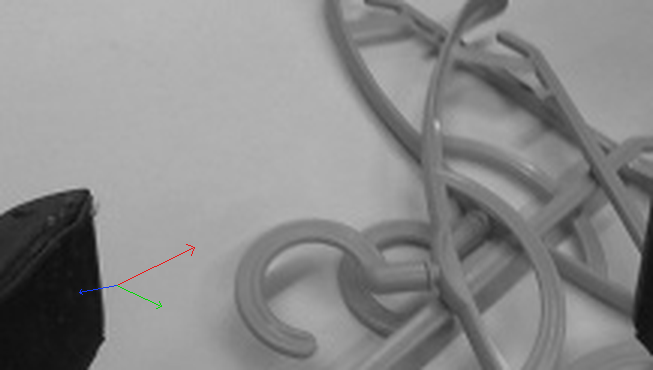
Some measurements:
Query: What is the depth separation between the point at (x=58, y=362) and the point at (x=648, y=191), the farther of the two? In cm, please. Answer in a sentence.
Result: How much farther the point at (x=648, y=191) is than the point at (x=58, y=362) from the camera: 27.8 centimeters.
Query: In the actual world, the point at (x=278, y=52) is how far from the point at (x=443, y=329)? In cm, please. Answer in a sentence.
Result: The segment joining the point at (x=278, y=52) and the point at (x=443, y=329) has a length of 20.7 centimeters.
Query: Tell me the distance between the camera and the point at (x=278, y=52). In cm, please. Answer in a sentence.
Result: From the lens, the point at (x=278, y=52) is about 40.9 centimeters away.
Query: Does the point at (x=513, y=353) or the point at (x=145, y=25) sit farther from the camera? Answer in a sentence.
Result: Looking at the point at (x=513, y=353) and the point at (x=145, y=25), the one further back is the point at (x=145, y=25).
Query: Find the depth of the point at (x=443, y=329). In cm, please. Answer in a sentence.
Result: In camera coordinates, the point at (x=443, y=329) has a depth of 28.7 centimeters.
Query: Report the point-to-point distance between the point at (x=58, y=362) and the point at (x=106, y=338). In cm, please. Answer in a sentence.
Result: The distance separating the point at (x=58, y=362) and the point at (x=106, y=338) is roughly 19.4 centimeters.
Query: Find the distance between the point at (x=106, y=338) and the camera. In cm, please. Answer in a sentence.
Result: Looking through the camera, the point at (x=106, y=338) is about 26.4 centimeters away.
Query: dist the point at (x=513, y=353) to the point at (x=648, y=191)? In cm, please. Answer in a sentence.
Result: A straight line from the point at (x=513, y=353) to the point at (x=648, y=191) would be 14.1 centimeters long.
